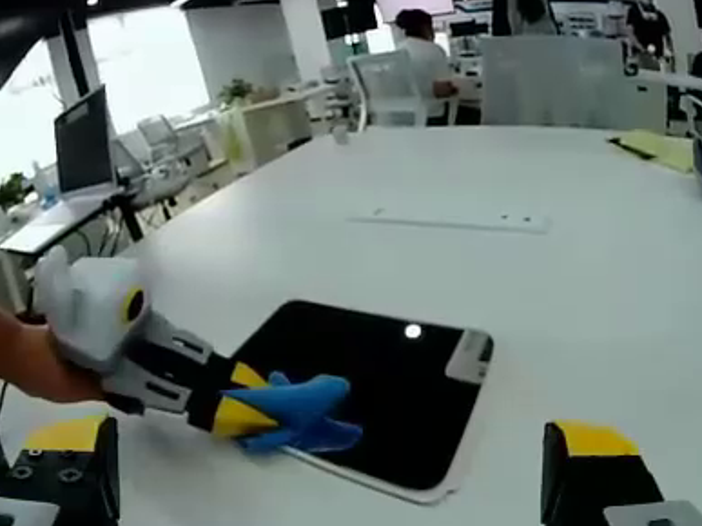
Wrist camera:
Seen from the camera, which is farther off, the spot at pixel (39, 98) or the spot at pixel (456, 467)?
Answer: spot at pixel (39, 98)
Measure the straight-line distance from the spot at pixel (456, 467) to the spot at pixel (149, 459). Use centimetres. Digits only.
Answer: 24.0
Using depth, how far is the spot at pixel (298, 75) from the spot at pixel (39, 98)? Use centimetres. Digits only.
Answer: 418.4
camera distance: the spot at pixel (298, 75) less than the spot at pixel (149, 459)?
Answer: no
